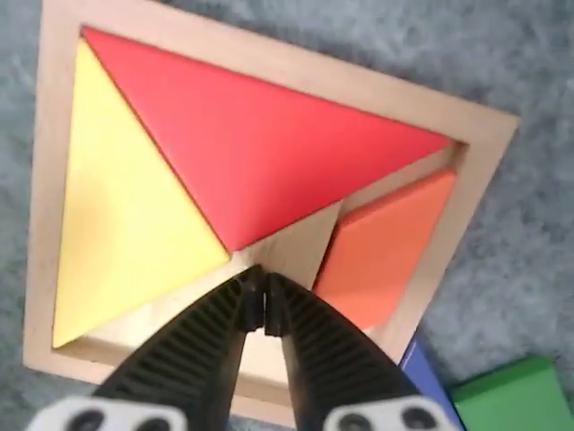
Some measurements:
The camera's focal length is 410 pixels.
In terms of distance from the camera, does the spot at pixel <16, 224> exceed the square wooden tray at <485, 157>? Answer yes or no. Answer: yes
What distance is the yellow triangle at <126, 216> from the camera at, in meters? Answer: 0.119 meters
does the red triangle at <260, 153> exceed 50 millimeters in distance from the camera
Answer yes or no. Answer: yes
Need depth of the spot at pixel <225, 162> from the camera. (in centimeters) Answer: 11.1 centimeters
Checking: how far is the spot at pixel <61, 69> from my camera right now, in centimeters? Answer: 10.4 centimeters
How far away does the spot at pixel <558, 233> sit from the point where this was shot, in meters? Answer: 0.125 meters
